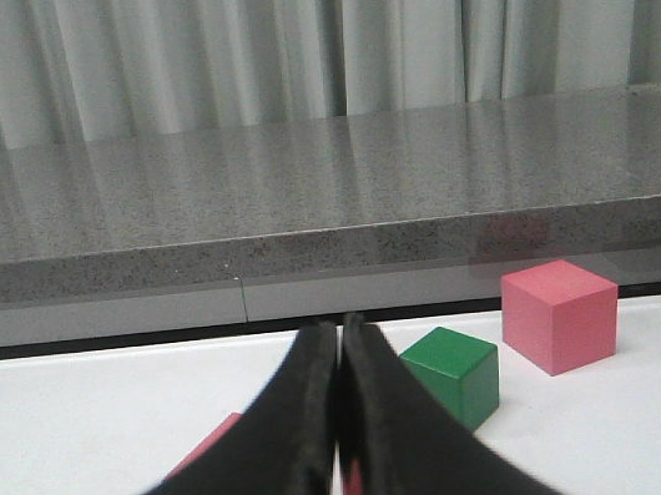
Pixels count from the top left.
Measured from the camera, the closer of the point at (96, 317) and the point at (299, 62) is the point at (96, 317).
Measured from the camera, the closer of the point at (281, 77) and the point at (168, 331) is the point at (168, 331).
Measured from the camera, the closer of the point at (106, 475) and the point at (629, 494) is the point at (629, 494).
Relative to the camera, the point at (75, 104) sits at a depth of 115.9 centimeters.
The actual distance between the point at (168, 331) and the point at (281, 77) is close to 70.0 centimeters.
